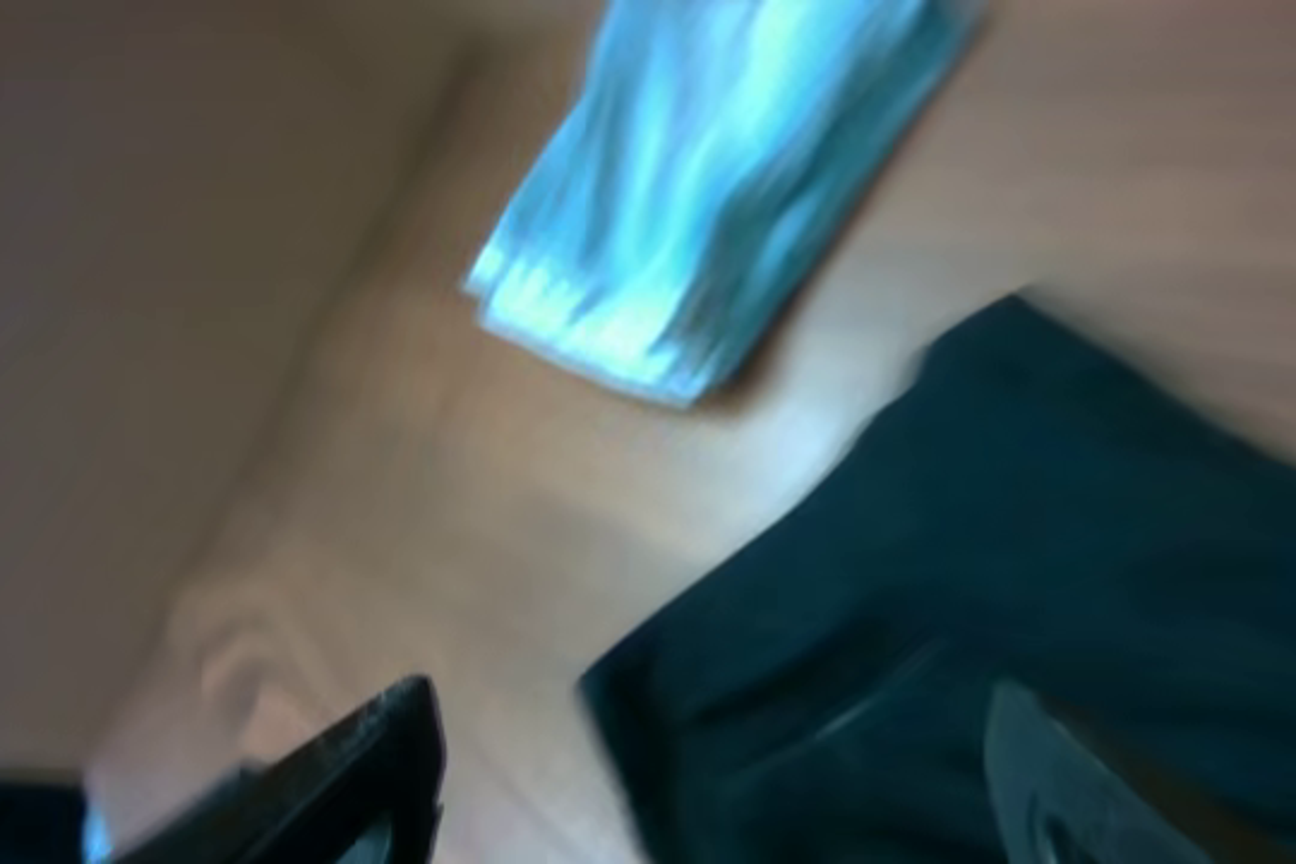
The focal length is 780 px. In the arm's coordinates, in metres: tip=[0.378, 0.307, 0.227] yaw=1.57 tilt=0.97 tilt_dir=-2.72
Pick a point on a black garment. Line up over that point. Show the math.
Black garment: pixel (1052, 538)
Where the gripper would land: (1066, 760)
Gap right in the image ~ 0.007 m
Gap up in the image ~ 0.081 m
Image right, in the arm's axes = (cos(yaw), sin(yaw)) = (cos(1.57), sin(1.57)) = (0.001, 1.000)
Image up, in the arm's axes = (-sin(yaw), cos(yaw)) = (-1.000, 0.001)
Move = gap right * image right + gap up * image up = 0.007 * (0.001, 1.000) + 0.081 * (-1.000, 0.001) = (-0.081, 0.007) m
Target = tip + move = (0.378, 0.307) + (-0.081, 0.007) = (0.297, 0.314) m
Distance to move = sqrt((-0.081)**2 + 0.007**2) = 0.081 m
Already lined up (within 0.02 m)? 0.081 >= 0.02, so no
